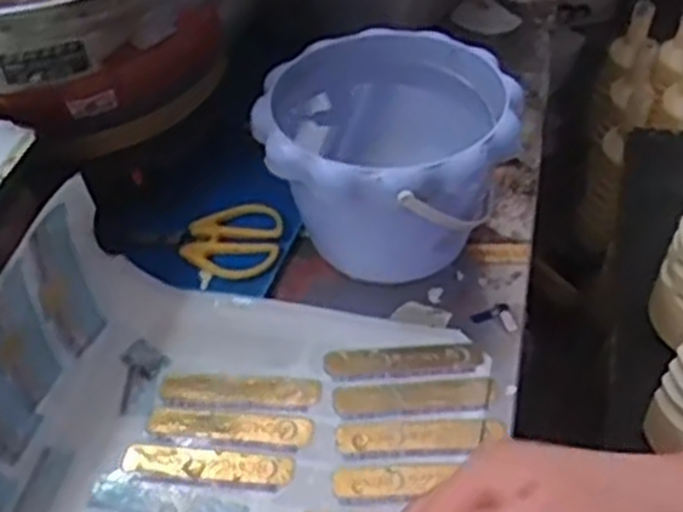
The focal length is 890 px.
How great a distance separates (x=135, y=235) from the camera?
0.59m

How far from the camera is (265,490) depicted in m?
0.47

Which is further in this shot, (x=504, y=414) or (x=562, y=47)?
(x=562, y=47)

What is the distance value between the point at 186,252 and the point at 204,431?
0.14m

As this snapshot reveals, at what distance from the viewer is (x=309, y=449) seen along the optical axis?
493 mm

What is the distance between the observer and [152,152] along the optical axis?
61.9 cm

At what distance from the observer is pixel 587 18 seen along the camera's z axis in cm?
195.6

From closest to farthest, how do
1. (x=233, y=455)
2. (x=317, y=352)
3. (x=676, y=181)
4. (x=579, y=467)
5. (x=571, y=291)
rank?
(x=579, y=467), (x=233, y=455), (x=317, y=352), (x=676, y=181), (x=571, y=291)

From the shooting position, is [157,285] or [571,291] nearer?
[157,285]

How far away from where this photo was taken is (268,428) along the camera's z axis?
19.80 inches

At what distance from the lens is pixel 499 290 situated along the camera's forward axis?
0.56 metres

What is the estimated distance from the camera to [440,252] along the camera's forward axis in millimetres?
554

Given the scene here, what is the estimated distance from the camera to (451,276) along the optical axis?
1.907 feet

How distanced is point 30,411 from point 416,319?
0.23m

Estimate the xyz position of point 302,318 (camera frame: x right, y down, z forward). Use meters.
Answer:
(-0.024, 0.039, 0.555)

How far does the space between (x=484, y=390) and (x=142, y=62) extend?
0.27 meters

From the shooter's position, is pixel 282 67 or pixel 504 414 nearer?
pixel 504 414

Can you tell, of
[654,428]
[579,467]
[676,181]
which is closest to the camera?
[579,467]

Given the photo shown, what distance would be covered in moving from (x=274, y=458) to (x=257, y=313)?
0.339 feet

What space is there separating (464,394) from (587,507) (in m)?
0.18

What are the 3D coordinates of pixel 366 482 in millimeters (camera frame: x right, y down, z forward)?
(14, 120, 474)

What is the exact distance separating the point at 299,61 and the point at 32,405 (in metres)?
0.26

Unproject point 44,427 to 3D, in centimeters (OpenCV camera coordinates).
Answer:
(-16.7, 9.6, 50.7)
